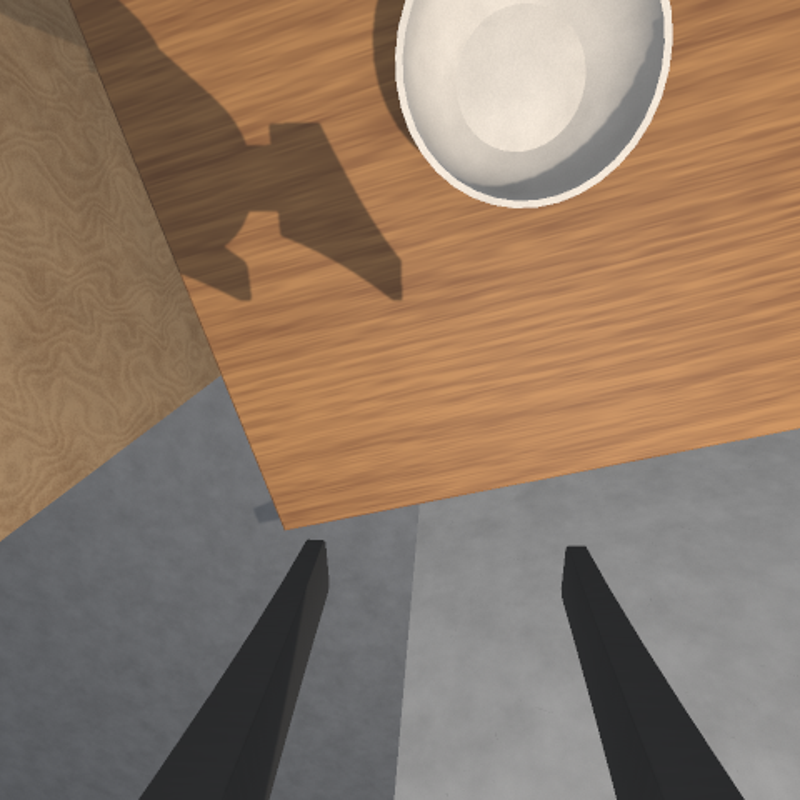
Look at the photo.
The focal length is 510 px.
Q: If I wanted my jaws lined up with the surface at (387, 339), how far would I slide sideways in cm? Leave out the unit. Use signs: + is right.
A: -3
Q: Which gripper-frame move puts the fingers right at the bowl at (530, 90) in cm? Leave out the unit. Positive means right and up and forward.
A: [+4, +14, +16]
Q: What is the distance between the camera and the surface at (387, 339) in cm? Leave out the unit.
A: 29
